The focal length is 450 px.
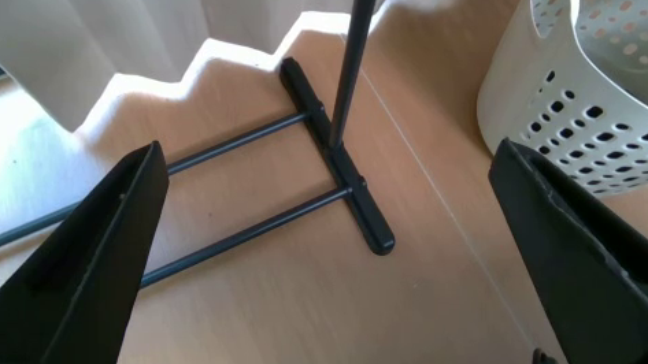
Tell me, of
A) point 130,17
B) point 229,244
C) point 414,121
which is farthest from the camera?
point 414,121

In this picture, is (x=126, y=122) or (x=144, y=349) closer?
(x=144, y=349)

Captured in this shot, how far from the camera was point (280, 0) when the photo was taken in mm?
766

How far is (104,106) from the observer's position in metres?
0.823

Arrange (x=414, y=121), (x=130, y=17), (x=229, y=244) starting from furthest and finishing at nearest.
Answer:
(x=414, y=121)
(x=229, y=244)
(x=130, y=17)

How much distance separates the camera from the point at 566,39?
0.530 m

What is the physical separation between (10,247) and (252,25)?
568mm

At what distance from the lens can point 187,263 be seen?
0.722 metres

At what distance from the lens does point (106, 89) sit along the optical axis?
0.828 meters

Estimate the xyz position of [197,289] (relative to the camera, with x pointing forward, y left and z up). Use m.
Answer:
(0.719, 0.208, -0.176)

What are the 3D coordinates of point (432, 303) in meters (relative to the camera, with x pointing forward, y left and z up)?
(0.741, -0.174, -0.198)

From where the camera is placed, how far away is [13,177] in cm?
76.0

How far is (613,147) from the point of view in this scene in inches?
24.01

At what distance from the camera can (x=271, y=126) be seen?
2.697 ft

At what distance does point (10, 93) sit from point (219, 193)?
0.461 metres

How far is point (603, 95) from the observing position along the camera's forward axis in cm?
53.9

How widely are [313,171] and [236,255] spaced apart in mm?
201

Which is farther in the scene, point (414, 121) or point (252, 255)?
point (414, 121)

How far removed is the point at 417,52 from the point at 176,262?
2.047 ft

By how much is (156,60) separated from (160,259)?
0.337 m

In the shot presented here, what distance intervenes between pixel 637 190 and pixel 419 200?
404mm

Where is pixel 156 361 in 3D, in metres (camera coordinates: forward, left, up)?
(0.675, 0.259, -0.278)

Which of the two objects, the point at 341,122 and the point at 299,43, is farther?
the point at 299,43
